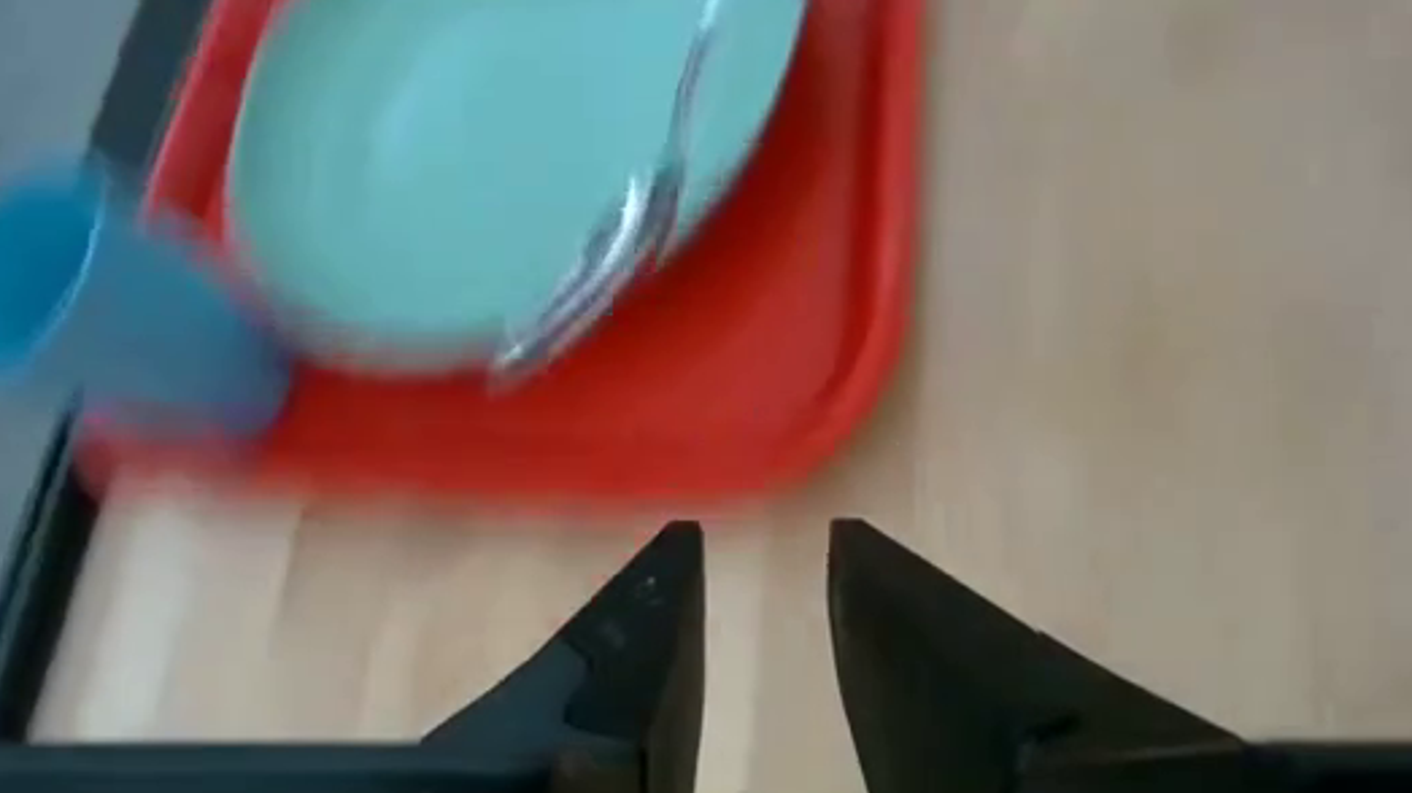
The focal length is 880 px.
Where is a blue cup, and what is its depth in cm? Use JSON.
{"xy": [79, 308], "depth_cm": 26.2}
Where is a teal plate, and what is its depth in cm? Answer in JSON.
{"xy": [457, 106], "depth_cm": 37.2}
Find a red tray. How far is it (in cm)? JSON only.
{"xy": [716, 387], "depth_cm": 28.7}
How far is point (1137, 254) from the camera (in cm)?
25.4
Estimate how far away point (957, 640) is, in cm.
7.3
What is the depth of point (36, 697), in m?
0.344
